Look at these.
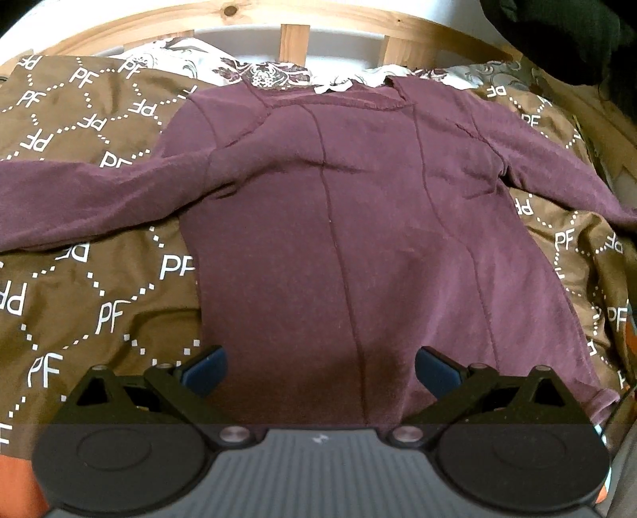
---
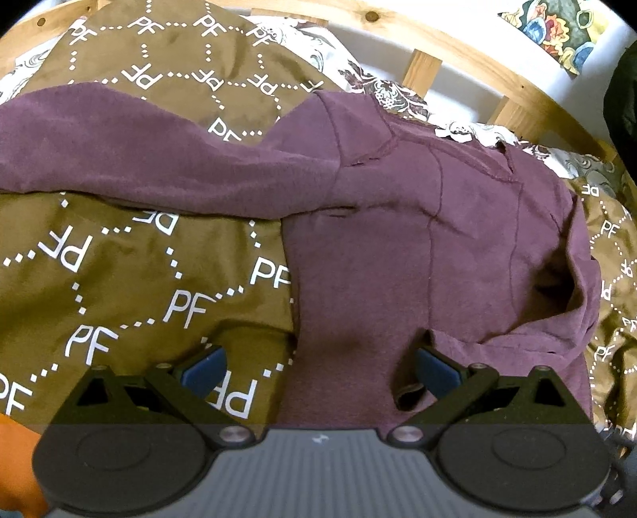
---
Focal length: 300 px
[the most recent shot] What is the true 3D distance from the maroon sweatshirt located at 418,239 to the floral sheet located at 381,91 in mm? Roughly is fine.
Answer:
~261 mm
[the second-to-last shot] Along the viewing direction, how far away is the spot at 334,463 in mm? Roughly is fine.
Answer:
About 50 mm from the camera.
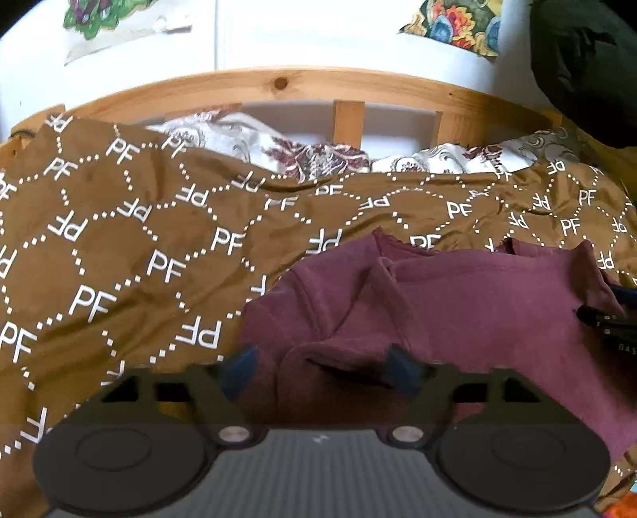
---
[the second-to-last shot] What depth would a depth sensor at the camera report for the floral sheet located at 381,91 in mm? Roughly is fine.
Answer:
372 mm from the camera.
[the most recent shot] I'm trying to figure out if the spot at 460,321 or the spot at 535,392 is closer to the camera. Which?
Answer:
That's the spot at 535,392.
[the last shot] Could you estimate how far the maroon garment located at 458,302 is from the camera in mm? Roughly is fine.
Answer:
About 244 mm.
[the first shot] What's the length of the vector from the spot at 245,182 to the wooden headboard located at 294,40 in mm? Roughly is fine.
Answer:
They're about 326 mm apart.
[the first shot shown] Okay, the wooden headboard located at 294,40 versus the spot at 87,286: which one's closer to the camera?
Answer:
I'd say the spot at 87,286.
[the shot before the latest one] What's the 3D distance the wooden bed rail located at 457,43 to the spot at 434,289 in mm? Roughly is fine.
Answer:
Looks like 405 mm.
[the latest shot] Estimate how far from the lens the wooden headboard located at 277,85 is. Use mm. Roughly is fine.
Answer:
It's roughly 364 mm from the lens.
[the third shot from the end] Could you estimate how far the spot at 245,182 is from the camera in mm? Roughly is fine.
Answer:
About 258 mm.
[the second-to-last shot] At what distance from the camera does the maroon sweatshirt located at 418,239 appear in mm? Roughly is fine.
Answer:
Its depth is about 265 mm.
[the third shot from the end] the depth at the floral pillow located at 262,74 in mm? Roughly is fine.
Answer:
It's 372 mm away.
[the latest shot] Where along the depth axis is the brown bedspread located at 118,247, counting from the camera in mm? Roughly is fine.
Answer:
204 mm, roughly.
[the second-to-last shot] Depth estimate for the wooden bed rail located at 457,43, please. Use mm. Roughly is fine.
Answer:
The camera is 321 mm from the wooden bed rail located at 457,43.
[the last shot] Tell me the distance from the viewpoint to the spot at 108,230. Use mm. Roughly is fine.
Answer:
Around 205 mm.
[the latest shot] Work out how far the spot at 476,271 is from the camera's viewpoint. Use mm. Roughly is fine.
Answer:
That's 259 mm.
